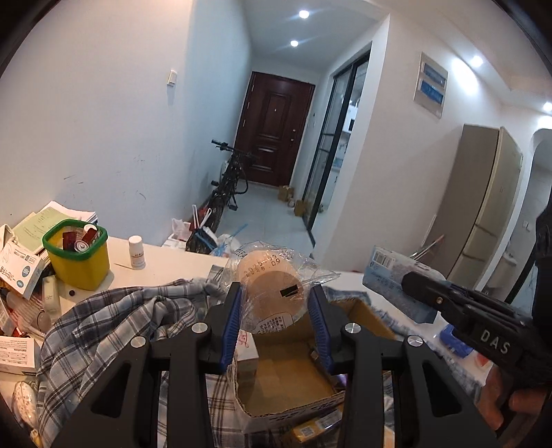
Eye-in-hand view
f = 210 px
As the crow flies, the cardboard box at 290,372 to the spot at 297,235 is 225.4 centimetres.
The cardboard box at 290,372 has a depth from the camera of 25.2 centimetres.
Along the camera's viewing axis, the spot at 399,78 is 103.7 centimetres out.
Measured from the camera, the farther of the spot at 176,186 and the spot at 177,295 is the spot at 176,186.
Between the spot at 187,185 and the spot at 297,235, the one that comes first in depth is the spot at 187,185.
The straight-line distance between the spot at 187,185 and the spot at 288,362 is 180.1 centimetres.
The spot at 403,73 is more remote from the camera than the spot at 288,362 by 74.6 centimetres.
Measured in 3D, the distance from the spot at 176,186 to the spot at 403,73 is 196.0 centimetres.
